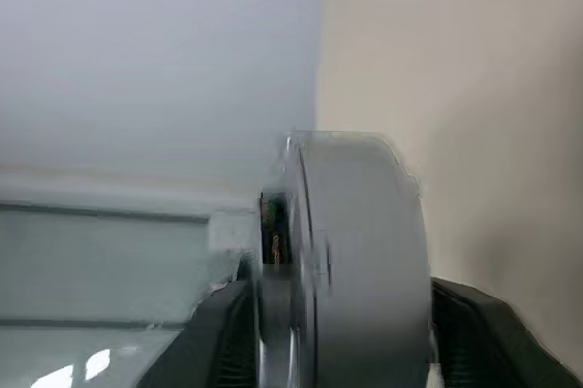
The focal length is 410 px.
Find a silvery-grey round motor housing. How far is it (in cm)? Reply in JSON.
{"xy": [347, 281], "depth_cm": 8.0}
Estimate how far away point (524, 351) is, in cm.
6.7
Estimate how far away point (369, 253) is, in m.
0.083
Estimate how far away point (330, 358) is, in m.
0.081
